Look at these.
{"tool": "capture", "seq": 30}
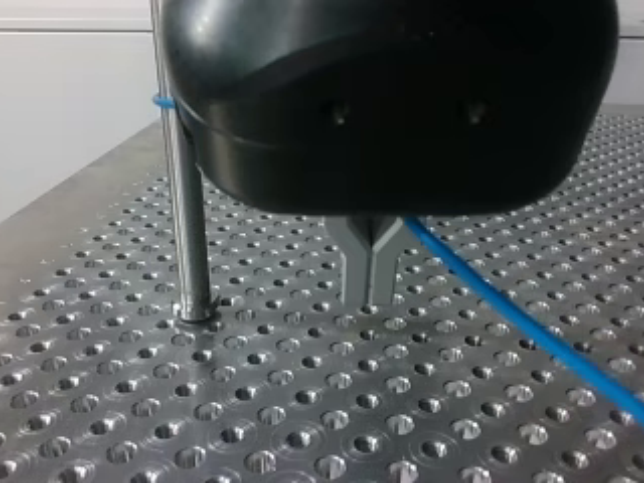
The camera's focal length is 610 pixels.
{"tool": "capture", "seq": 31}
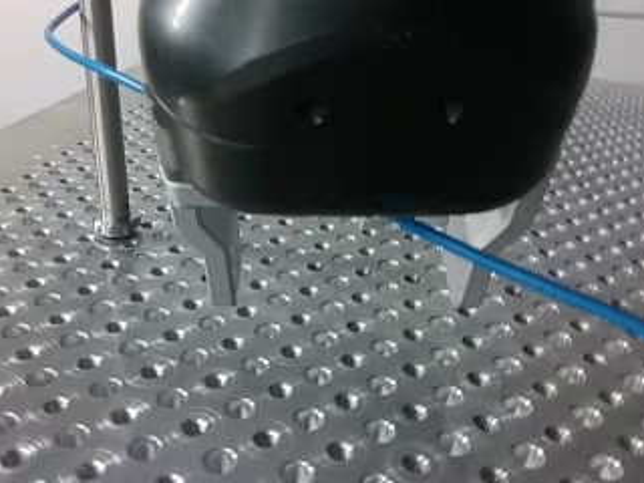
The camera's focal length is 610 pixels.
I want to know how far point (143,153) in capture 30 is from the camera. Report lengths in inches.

18.4 in

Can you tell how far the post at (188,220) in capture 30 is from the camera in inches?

8.9 in

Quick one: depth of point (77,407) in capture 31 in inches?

6.6 in

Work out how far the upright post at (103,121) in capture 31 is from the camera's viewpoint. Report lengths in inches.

9.6 in

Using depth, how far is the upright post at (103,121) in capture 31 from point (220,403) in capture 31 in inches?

5.1 in

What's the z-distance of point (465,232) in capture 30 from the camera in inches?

13.1 in

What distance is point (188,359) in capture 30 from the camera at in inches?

8.6 in

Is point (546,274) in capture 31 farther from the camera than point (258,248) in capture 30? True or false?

False

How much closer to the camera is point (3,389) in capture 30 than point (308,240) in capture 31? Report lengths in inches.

2.9 in

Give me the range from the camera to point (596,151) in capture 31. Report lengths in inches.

17.0 in

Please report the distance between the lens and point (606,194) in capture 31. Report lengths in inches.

14.1 in

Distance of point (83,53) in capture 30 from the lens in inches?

44.6 in

